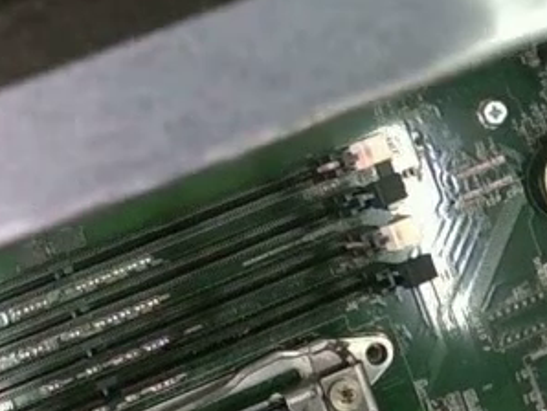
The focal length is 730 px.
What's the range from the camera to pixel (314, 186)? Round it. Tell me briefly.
About 19 centimeters from the camera.
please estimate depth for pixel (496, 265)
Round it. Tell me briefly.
The depth is 20 centimeters.
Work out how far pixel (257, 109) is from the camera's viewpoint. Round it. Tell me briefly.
Looks like 3 centimeters.
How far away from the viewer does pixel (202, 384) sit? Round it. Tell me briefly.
The depth is 18 centimeters.
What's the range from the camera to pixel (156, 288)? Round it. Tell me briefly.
Around 18 centimeters.
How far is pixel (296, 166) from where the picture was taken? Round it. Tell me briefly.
19 centimeters, roughly.
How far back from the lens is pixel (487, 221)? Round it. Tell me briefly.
Roughly 20 centimeters from the viewpoint.
